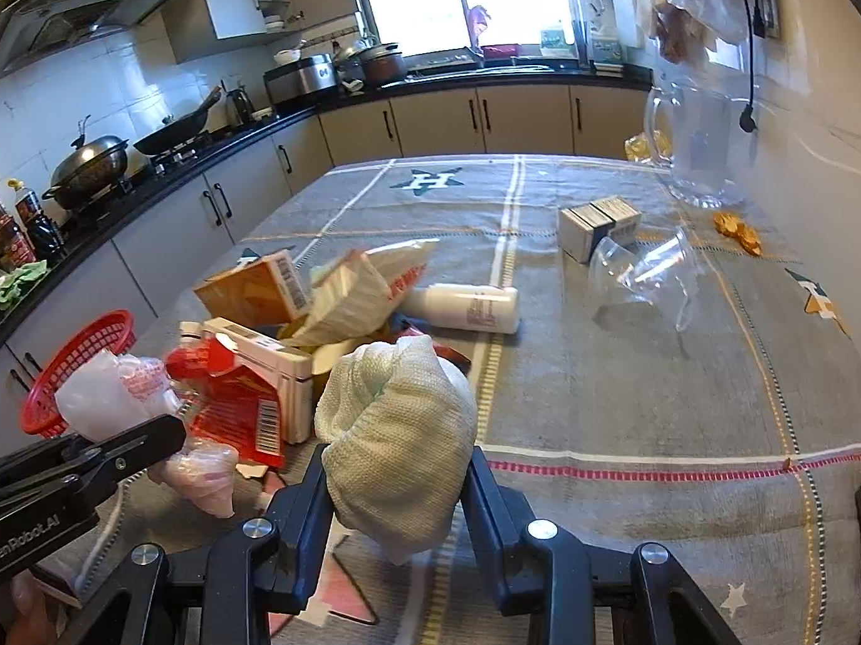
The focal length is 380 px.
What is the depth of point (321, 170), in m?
1.593
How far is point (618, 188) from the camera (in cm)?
39.0
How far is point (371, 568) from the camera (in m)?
0.153
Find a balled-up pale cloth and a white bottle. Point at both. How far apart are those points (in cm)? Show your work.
Balled-up pale cloth: pixel (396, 409), depth ~ 9.3 cm
White bottle: pixel (473, 308), depth ~ 23.9 cm
Difference in the image plane ~ 6.5 cm
Depth difference = 23.9 - 9.3 = 14.6 cm
Total distance = sqrt(difference in the image plane**2 + depth difference**2) = sqrt(6.5**2 + 14.6**2) = 16.0 cm
